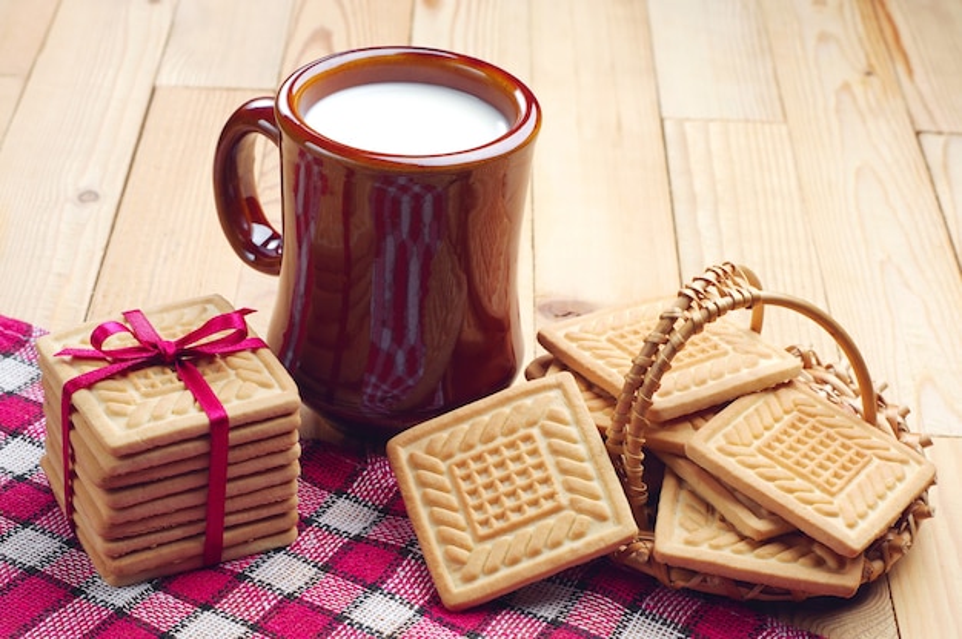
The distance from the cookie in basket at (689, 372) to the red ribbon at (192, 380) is 14.7 centimeters.
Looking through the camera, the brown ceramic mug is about 59.2 centimeters away.
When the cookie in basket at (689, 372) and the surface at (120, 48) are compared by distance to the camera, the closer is the cookie in basket at (689, 372).
